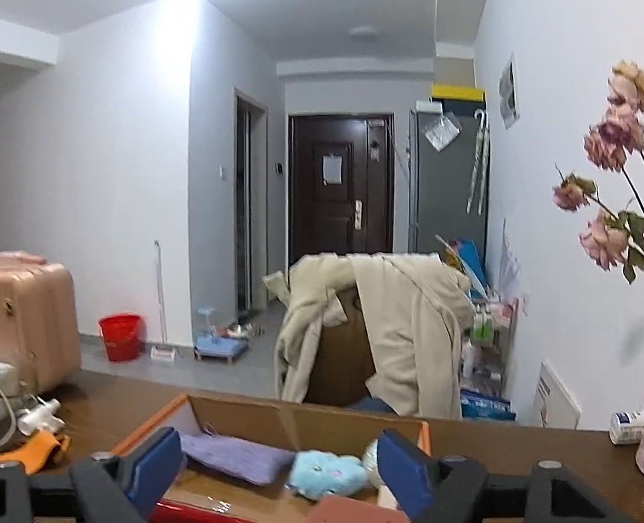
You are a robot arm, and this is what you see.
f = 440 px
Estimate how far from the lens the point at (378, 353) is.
Maybe 1.14 metres.
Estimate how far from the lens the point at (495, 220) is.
Maybe 2.59 metres.
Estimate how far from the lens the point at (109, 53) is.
Maybe 2.79 metres.
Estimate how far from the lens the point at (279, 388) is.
Maybe 1.21 metres.
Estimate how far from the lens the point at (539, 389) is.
Maybe 1.36 metres.
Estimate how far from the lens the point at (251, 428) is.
Maybe 0.54 metres.
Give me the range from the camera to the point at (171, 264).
It's about 2.89 metres away.
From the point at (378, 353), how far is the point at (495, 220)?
1.80 metres or so.
